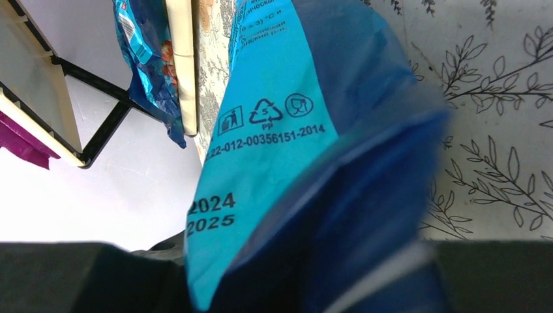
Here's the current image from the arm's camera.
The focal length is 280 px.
lens-to-spot at pixel (103, 107) distance = 56 centimeters
lens-to-spot at pixel (360, 19) distance = 10 centimeters
lens-to-spot at pixel (221, 20) distance = 25 centimeters
lens-to-spot at pixel (99, 166) distance = 64 centimeters
lens-to-spot at pixel (484, 42) distance = 8 centimeters
